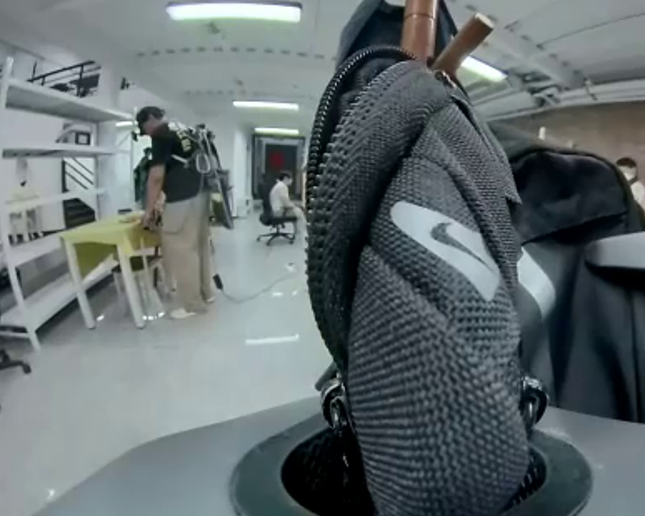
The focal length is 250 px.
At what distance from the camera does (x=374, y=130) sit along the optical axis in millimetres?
72

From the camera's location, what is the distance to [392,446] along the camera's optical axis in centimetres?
5.1

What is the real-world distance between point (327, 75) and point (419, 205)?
4605mm

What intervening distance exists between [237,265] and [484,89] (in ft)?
13.584

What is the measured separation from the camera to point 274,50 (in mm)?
3082

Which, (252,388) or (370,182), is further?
(252,388)

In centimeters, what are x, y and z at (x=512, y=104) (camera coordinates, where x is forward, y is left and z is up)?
(262.2, -257.2, 233.3)

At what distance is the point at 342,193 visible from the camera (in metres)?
0.072

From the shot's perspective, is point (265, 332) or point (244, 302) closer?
point (265, 332)

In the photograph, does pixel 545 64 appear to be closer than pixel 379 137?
No

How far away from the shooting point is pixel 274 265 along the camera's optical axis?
3.267 metres

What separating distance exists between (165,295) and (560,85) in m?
4.982

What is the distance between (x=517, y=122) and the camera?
109.16 inches

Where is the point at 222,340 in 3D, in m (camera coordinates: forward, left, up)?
(1.808, 0.736, -0.578)

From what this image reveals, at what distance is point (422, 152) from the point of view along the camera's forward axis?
0.239 ft

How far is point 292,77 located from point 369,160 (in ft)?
15.723

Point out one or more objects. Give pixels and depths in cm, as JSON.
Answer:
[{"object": "shoulder strap", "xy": [414, 258], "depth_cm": 6.1}]

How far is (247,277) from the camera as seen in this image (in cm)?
290.2
